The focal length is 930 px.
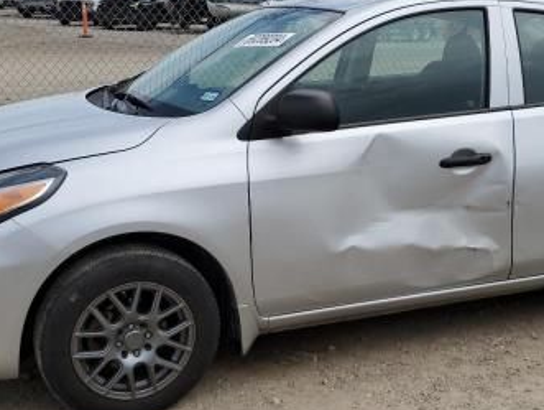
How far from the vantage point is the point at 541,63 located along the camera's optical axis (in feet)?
13.7

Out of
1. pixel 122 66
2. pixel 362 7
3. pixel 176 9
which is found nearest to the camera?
pixel 362 7

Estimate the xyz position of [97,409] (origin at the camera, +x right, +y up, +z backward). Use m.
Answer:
(-0.65, -0.77, -3.53)

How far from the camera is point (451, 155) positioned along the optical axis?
12.8ft

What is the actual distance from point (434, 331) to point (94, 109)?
6.27 feet

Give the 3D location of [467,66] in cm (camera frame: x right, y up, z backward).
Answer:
(87, 62, -409)

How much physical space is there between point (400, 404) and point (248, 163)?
1.16 m

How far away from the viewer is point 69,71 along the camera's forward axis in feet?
49.6

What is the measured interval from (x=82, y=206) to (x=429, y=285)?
1.55m

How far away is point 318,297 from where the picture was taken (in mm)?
3813

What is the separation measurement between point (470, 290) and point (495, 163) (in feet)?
1.92

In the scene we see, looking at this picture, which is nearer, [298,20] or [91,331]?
[91,331]

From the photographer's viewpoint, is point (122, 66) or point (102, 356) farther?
point (122, 66)

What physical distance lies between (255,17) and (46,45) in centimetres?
1493

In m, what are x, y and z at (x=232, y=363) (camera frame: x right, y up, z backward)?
(-0.18, -0.71, -4.16)

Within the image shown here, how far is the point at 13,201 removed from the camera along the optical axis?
3.35 meters

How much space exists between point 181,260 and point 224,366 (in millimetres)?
778

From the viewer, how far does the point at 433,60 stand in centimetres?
409

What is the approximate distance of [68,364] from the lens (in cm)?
345

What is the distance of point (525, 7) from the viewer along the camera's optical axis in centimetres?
422

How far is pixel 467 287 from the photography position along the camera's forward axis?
4101mm

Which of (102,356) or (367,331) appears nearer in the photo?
(102,356)

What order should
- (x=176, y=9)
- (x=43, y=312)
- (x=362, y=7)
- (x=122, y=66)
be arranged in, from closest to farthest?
(x=43, y=312), (x=362, y=7), (x=176, y=9), (x=122, y=66)
